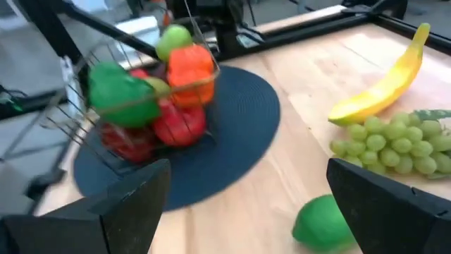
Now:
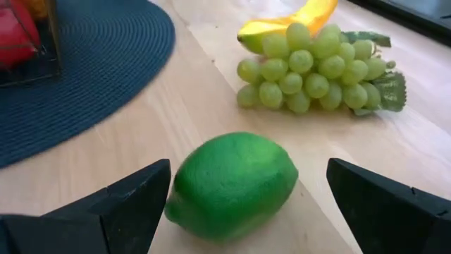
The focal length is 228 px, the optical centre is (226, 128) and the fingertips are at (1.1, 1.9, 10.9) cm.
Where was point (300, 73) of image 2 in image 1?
[375, 150]
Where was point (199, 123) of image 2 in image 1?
[304, 181]
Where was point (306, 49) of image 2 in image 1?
[380, 134]
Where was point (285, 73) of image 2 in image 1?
[363, 150]
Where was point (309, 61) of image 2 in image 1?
[381, 142]
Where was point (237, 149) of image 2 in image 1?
[332, 208]
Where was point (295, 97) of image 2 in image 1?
[373, 165]
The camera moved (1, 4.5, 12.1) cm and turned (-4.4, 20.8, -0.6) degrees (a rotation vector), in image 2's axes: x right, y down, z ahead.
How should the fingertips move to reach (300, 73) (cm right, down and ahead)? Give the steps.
Same point in image 1: (375, 150)
Lens distortion: small
Corrected for the turn = (375, 150) rotated by (4.4, -20.8, 0.6) degrees = (275, 131)
Parallax in y = 131 - 73 = 58 px
Pixels from centre = 131 - 128 = 3 px
Depth = (focal length × move down - pixels from centre × move ahead) / parallax = (228 × 4.5 - 3 × 12.1) / 58 = (1026 - 36.3) / 58 = 989.7 / 58 = 17.1 cm
Right of the camera = (x - centre x) × depth / focal length = (300 - 226) × 17.1 / 228 = 5.6 cm
Down from the camera = (y - centre y) × depth / focal length = (73 - 128) × 17.1 / 228 = -4.1 cm
From the fingertips = (right, down, depth) - fingertips = (5.6, -4.1, 17.1) - (1.1, 1.9, 10.9) = (4.5, -6.0, 6.2) cm
Between the fingers? no
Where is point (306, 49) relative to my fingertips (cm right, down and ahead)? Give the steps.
Same point in image 1: (380, 134)
Lens distortion: small
Corrected for the turn = (380, 134) rotated by (4.4, -20.8, 0.6) degrees = (280, 118)
Parallax in y = 118 - 49 = 69 px
Pixels from centre = 118 - 128 = -10 px
Depth = (focal length × move down - pixels from centre × move ahead) / parallax = (228 × 4.5 - (-10) × 12.1) / 69 = (1026 - (-121)) / 69 = 1147 / 69 = 16.6 cm
Right of the camera = (x - centre x) × depth / focal length = (306 - 226) × 16.6 / 228 = 5.8 cm
Down from the camera = (y - centre y) × depth / focal length = (49 - 128) × 16.6 / 228 = -5.8 cm
From the fingertips = (right, down, depth) - fingertips = (5.8, -5.8, 16.6) - (1.1, 1.9, 10.9) = (4.7, -7.7, 5.7) cm
Between the fingers? no
